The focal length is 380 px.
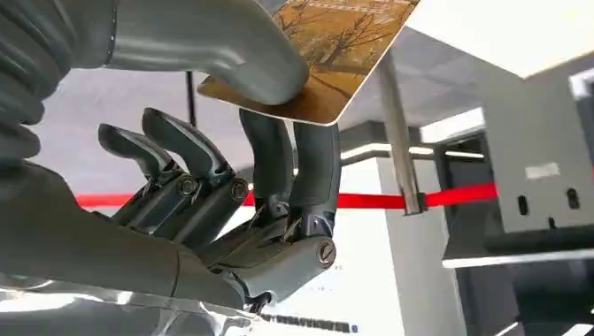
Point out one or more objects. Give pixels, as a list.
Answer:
- brown hotel card [346,41]

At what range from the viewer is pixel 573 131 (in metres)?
0.86

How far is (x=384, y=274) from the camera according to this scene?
2.85 meters

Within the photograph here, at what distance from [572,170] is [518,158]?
0.365ft

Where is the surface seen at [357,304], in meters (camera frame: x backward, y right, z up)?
(-2.986, 0.472, -1.073)

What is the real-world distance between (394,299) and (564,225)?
214.8cm

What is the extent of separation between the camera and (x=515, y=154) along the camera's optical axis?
0.92 metres

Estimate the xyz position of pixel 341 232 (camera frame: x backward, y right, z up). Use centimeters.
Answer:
(-308.3, 35.7, -52.4)

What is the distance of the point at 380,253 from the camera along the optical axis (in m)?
2.87

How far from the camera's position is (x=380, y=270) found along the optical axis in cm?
287.0

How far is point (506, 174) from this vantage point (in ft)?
3.04

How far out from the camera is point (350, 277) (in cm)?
303.2

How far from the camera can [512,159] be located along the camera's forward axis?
3.034ft

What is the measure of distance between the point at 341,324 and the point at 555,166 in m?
2.57

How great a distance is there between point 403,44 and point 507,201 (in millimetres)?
1182
